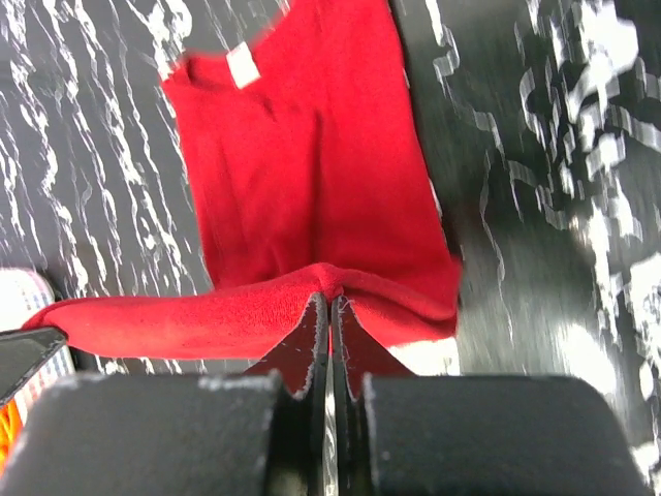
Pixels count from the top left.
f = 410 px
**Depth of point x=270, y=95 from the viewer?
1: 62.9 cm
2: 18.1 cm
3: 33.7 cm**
3

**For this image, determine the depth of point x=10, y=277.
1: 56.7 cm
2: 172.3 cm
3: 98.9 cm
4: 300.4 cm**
1

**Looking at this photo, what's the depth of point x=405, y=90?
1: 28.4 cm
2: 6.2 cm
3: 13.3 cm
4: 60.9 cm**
1

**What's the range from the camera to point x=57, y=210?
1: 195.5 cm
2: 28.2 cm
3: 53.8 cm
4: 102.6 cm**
3

